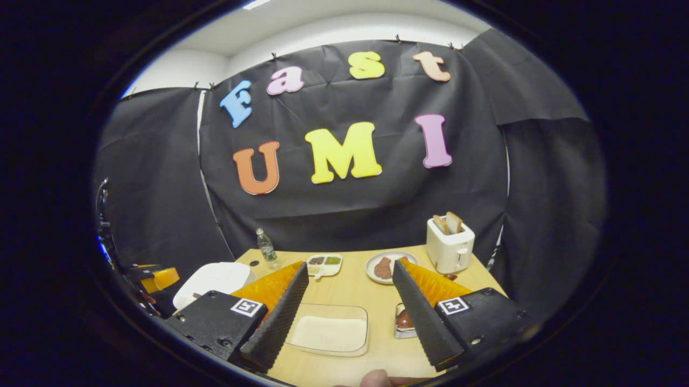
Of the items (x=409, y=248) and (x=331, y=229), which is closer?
(x=409, y=248)

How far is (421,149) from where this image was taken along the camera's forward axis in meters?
0.779

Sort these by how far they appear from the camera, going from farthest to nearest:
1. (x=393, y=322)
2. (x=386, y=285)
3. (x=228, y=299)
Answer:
(x=386, y=285), (x=393, y=322), (x=228, y=299)

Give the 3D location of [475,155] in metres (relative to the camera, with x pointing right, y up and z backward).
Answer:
(0.698, 0.255, -0.730)

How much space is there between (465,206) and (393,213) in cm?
42.1

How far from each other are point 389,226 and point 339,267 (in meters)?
0.364

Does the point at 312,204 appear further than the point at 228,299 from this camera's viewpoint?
Yes

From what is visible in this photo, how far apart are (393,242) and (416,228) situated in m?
0.148

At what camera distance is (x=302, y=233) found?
0.908 metres

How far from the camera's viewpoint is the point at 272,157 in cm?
84.5

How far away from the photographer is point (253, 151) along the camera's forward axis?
32.80 inches

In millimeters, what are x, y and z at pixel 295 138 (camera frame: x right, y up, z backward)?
(-267, 342, -831)

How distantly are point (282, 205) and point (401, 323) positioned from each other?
820mm

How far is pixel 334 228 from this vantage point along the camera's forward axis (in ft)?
2.922

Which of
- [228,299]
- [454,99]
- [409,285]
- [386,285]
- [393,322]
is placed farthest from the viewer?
[454,99]

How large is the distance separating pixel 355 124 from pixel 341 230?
24.39 inches

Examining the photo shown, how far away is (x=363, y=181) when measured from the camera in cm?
84.7

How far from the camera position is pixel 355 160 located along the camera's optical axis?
83.8cm

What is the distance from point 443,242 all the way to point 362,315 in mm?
352

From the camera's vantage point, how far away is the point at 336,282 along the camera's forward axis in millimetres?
563

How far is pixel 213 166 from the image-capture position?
0.769m

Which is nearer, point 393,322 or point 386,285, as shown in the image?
point 393,322

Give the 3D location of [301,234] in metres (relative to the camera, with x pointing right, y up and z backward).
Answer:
(-0.252, -0.233, -0.910)
